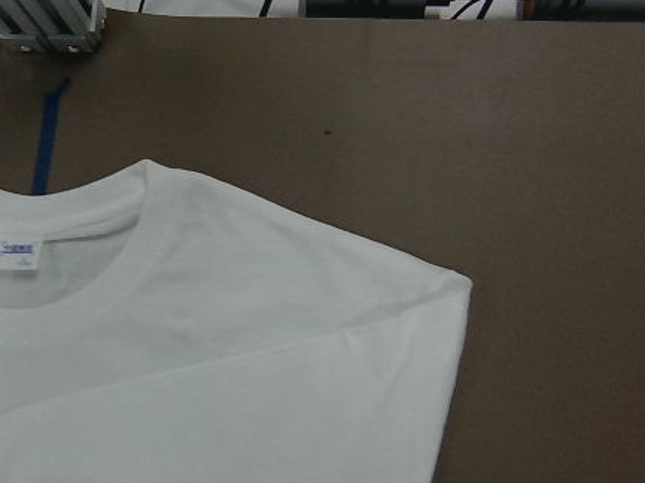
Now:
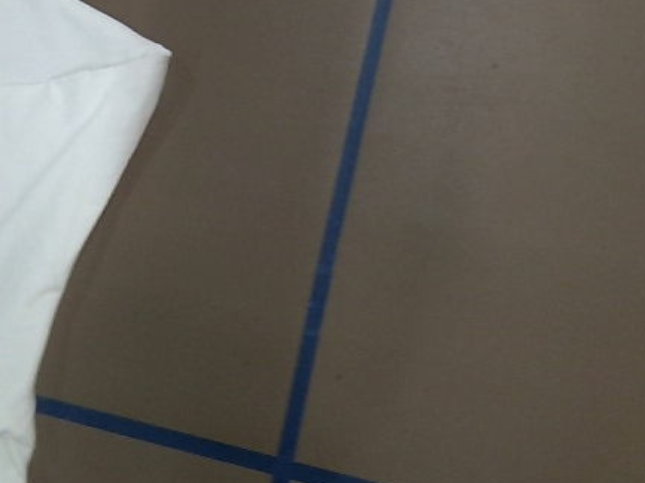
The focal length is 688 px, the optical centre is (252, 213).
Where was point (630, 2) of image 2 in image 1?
out of view
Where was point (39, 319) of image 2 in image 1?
out of view
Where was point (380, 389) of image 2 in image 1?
out of view
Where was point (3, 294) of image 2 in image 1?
out of view
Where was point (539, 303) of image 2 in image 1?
out of view
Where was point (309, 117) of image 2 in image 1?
[637, 331]
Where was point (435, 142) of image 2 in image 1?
out of view
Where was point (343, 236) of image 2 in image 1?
out of view
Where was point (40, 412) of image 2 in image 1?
out of view
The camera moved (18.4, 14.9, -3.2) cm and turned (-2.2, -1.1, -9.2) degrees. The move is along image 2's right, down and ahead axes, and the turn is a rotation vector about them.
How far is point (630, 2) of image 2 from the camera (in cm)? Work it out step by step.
Match in image 1: out of view, so can't triangulate
Estimated depth: about 43.0 cm
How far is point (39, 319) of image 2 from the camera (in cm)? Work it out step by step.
Match in image 1: out of view, so can't triangulate
Estimated depth: about 41.7 cm
